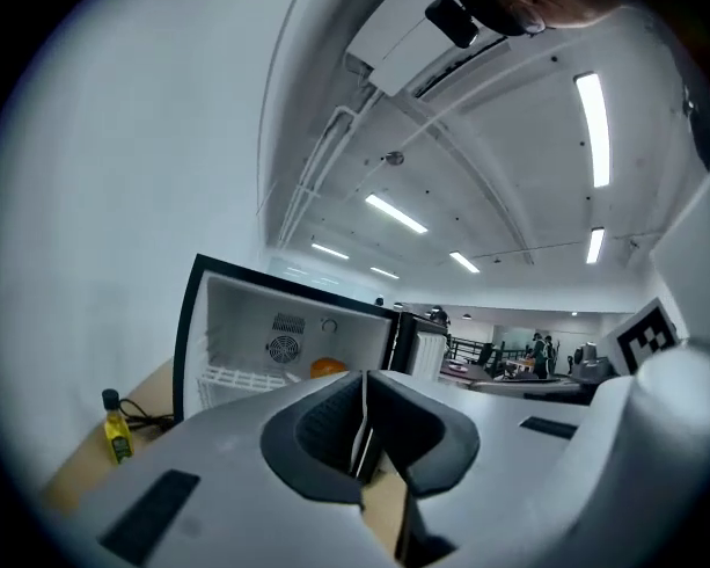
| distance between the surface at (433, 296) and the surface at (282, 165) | 491.3 cm. |
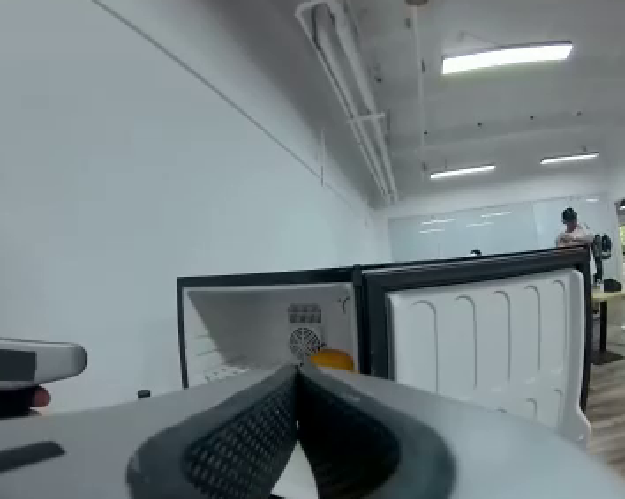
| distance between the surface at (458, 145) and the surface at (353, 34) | 311.1 cm. |
